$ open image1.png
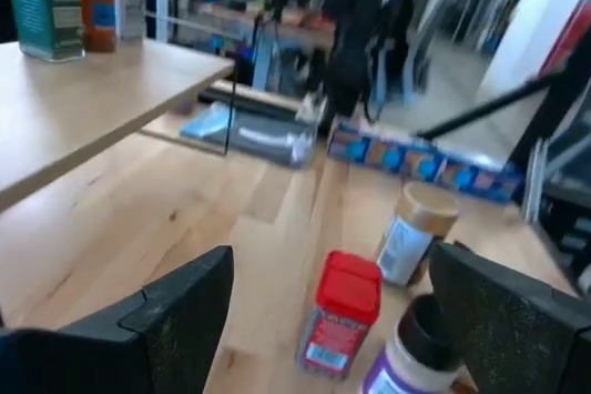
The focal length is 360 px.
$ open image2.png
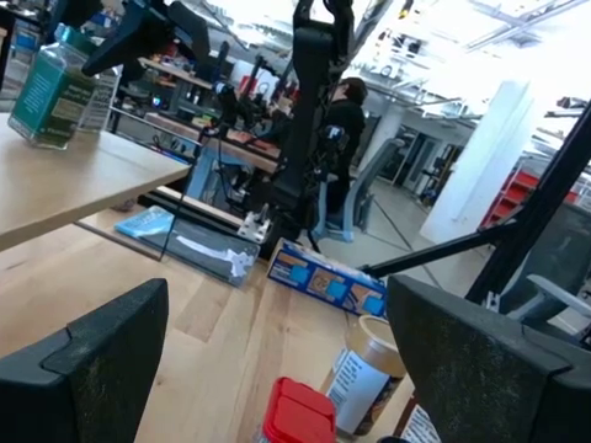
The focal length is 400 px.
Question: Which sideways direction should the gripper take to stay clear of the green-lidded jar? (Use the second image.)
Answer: right

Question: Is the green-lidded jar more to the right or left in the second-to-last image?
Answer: left

